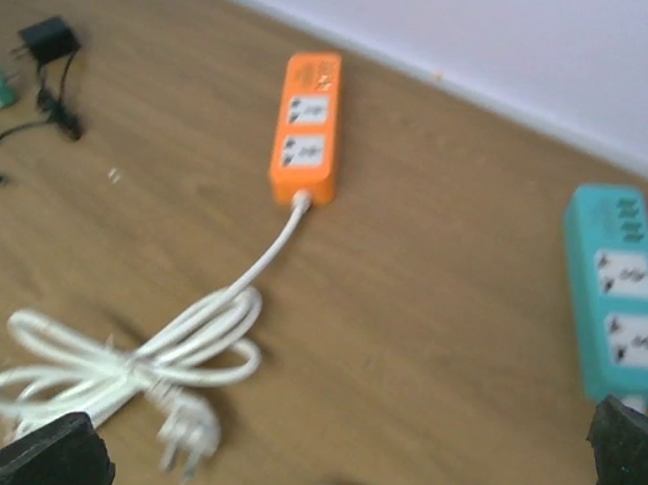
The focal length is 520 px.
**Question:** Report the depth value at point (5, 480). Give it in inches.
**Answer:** About 2.8 inches.

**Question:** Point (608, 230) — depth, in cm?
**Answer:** About 35.7 centimeters from the camera.

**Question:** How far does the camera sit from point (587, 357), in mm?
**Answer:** Point (587, 357) sits about 324 millimeters away.

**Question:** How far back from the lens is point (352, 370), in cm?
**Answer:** That's 34.3 centimeters.

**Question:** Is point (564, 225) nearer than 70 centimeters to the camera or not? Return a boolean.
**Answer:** True

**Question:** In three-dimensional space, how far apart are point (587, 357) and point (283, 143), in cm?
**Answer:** About 27.7 centimeters apart.

